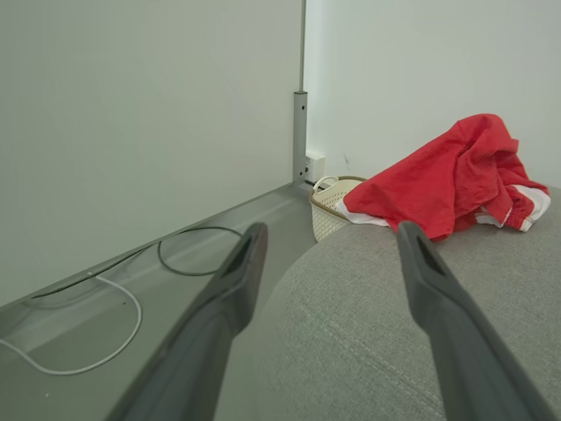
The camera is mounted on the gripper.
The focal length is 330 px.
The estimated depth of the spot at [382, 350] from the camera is 23.8 centimeters.
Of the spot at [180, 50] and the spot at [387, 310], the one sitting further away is the spot at [180, 50].
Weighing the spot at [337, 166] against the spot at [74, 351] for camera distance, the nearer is the spot at [74, 351].
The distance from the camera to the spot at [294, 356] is 26.3 centimeters.
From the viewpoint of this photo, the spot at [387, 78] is 78.5 centimeters away.
